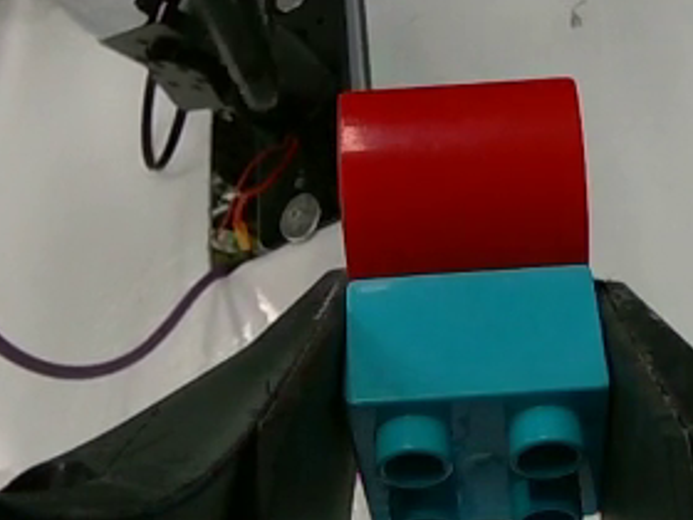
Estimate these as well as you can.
1. Tell me the distance from the viewpoint to point 290,276. Measure in m.
roughly 0.582 m
2. From the camera's viewpoint, is point 501,422 closer in than point 132,256?
yes
3. the depth at point 320,115 in m?
roughly 0.602 m
